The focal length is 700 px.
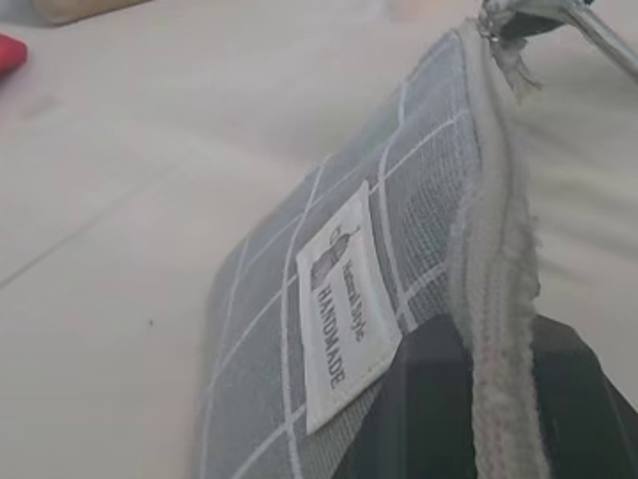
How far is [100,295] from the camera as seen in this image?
0.276 meters

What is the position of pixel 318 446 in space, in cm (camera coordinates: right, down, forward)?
(0.0, 3.3, 11.1)

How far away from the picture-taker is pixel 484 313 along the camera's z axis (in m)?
0.071

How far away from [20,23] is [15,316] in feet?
1.590

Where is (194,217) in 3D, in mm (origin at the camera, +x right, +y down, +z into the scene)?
(-53, -9, 316)

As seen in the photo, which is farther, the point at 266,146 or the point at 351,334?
the point at 266,146

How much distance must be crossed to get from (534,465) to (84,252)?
0.274 metres

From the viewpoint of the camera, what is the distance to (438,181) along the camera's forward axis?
120 mm

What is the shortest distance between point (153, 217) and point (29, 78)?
0.269 metres

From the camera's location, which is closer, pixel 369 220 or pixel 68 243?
pixel 369 220

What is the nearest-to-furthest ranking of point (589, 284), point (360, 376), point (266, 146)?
point (360, 376) < point (589, 284) < point (266, 146)

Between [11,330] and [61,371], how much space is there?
3.7cm

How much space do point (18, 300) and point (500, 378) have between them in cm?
25.4

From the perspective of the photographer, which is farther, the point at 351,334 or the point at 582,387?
the point at 351,334

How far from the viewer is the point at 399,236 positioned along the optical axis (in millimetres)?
121

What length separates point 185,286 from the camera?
0.269m

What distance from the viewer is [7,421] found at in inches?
8.83

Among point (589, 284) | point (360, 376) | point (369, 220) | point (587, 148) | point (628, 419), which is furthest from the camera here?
point (587, 148)

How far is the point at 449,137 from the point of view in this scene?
0.128 meters

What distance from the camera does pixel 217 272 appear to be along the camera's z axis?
27.3cm

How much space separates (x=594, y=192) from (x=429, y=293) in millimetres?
191

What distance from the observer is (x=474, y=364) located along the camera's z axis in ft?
0.221

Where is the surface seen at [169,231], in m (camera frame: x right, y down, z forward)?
(-0.062, -0.003, 0.309)
